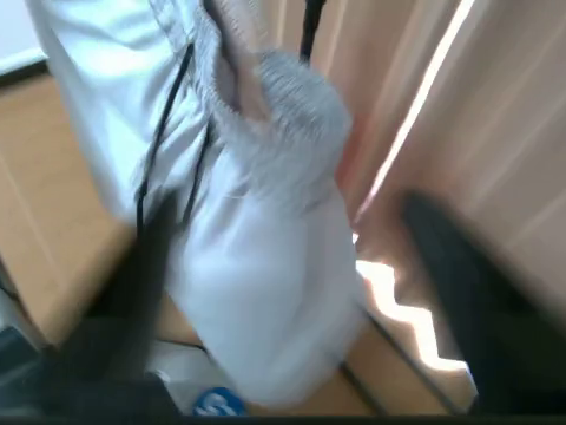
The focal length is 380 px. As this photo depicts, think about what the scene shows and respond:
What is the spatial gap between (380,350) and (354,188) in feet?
1.498

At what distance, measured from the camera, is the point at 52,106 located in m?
1.533

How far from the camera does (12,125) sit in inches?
58.56

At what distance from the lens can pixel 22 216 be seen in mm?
1288

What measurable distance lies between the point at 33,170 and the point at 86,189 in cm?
24.4

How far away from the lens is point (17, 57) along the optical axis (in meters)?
1.582

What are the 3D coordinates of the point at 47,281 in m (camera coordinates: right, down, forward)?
(-0.746, 0.219, 1.172)

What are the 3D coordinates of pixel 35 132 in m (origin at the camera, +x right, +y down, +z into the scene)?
(-0.983, -0.317, 1.468)

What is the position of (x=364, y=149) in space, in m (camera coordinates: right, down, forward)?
(0.189, -0.145, 0.893)

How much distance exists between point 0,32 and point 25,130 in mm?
419

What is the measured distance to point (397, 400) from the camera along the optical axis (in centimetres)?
101.5

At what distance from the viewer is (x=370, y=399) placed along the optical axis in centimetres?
101.2

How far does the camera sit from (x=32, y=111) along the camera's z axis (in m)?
1.523

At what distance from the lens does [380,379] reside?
1037mm

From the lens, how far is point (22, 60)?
1.596m
